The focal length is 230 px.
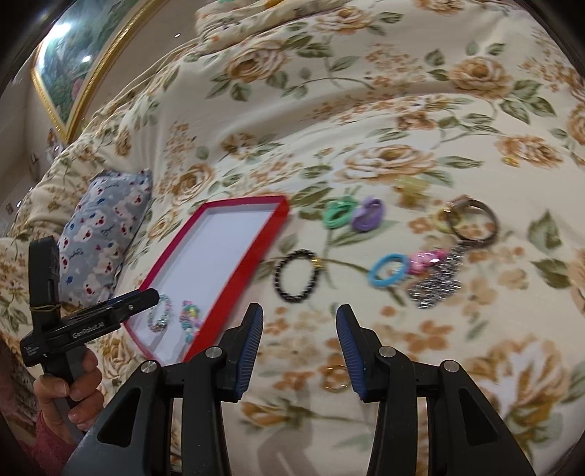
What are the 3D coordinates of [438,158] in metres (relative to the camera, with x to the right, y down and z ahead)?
(0.212, -0.139, 0.269)

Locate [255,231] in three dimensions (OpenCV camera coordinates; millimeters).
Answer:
(-63, -30, 344)

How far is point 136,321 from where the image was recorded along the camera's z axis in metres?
0.316

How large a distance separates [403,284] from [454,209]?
104mm

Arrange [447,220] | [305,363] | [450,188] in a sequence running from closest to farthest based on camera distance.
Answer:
[305,363]
[447,220]
[450,188]

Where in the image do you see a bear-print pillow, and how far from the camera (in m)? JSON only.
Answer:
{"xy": [106, 227], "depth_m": 0.536}

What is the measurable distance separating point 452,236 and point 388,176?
137mm

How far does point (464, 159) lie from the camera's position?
245 millimetres

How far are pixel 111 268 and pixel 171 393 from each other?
2.350 ft

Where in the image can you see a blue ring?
[388,271]

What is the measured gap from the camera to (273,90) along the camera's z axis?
46.7 cm

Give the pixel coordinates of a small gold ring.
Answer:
(336, 377)

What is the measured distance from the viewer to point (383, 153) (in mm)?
327

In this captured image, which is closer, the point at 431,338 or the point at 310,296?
the point at 431,338

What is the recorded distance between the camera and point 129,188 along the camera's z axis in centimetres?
63.5

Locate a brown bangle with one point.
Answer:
[472,218]

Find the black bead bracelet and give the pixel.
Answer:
(298, 275)

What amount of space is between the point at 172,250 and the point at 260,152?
0.337 metres

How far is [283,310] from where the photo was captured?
0.755 ft

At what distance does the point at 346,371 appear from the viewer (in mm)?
156

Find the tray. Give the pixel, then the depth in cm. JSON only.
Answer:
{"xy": [238, 282], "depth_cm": 26.1}

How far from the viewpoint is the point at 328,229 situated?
28.6 cm

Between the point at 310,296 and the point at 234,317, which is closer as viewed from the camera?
the point at 310,296
